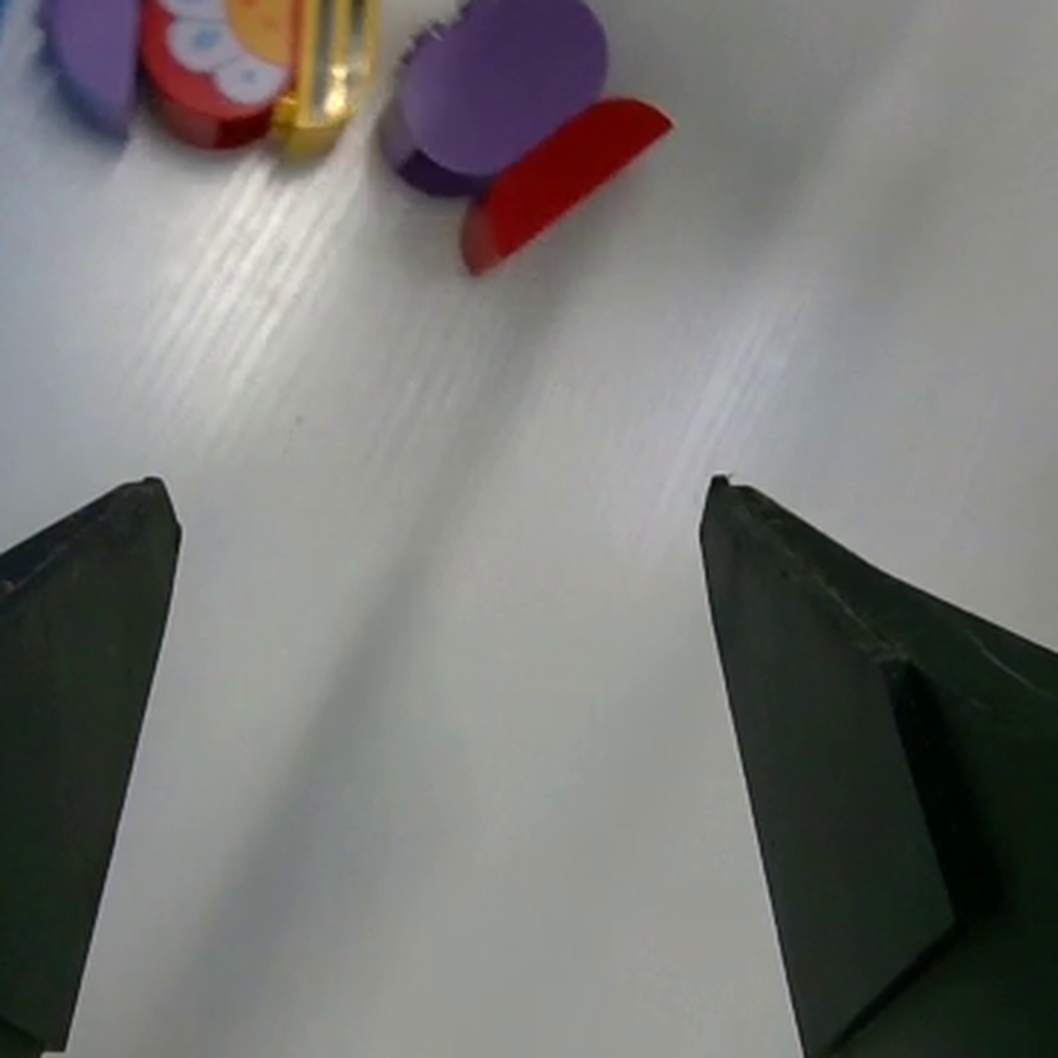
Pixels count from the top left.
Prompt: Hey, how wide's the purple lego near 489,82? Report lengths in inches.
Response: The purple lego near 489,82 is roughly 1.5 in across.

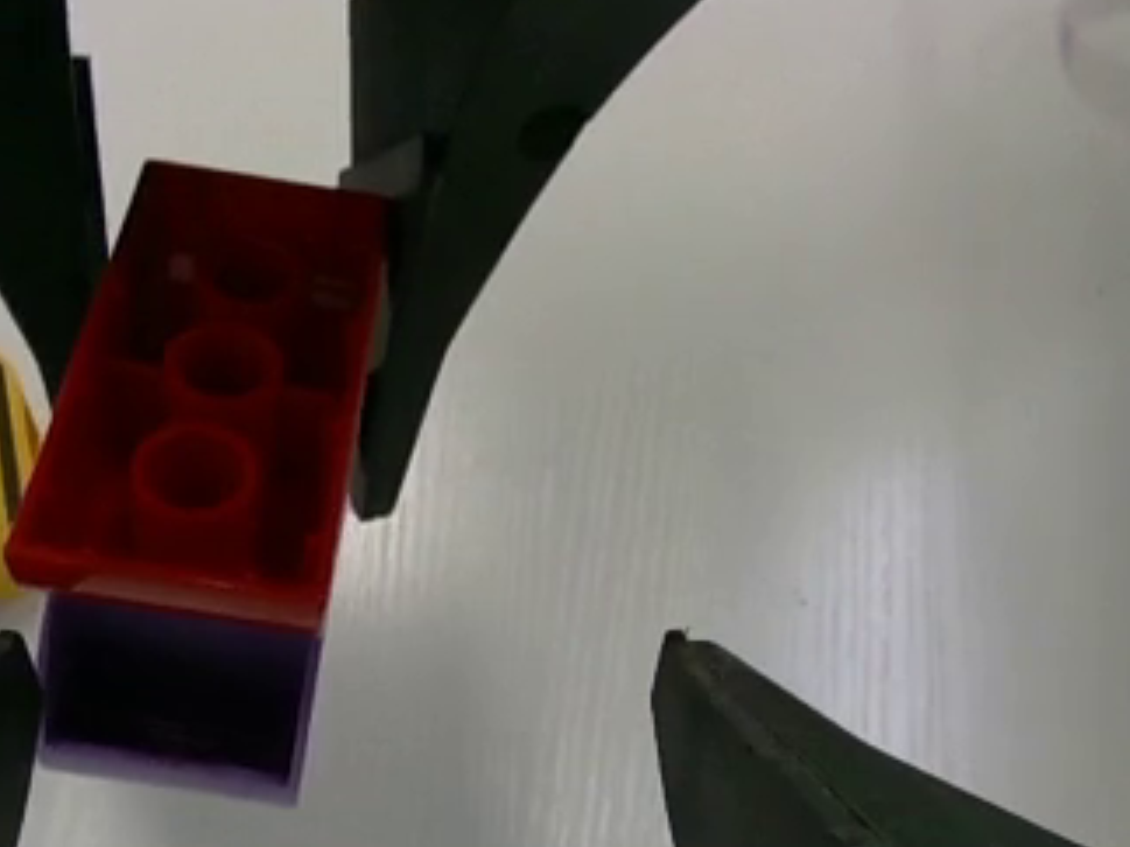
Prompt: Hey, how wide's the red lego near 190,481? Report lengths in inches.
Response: The red lego near 190,481 is roughly 1.2 in across.

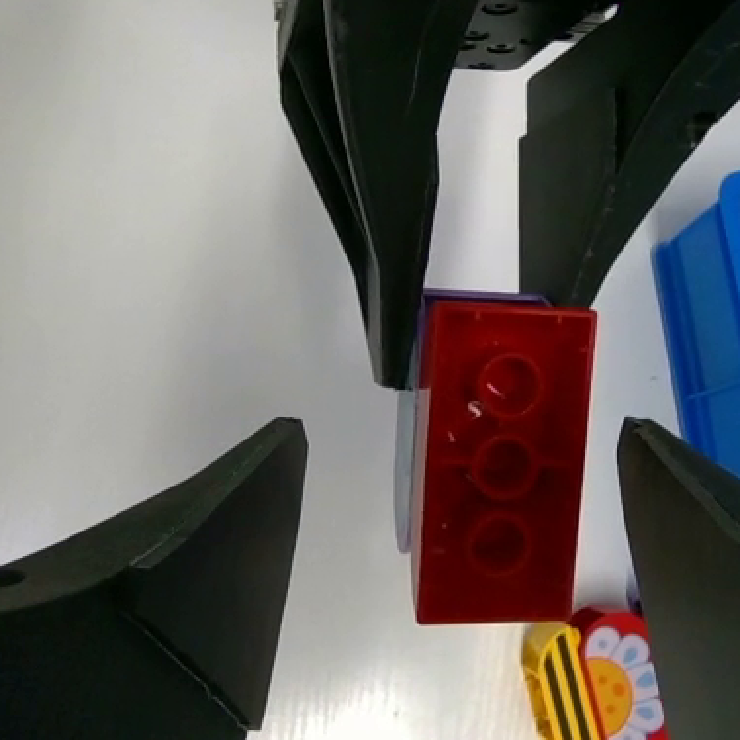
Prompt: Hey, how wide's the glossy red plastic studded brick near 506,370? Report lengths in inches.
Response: The glossy red plastic studded brick near 506,370 is roughly 1.3 in across.

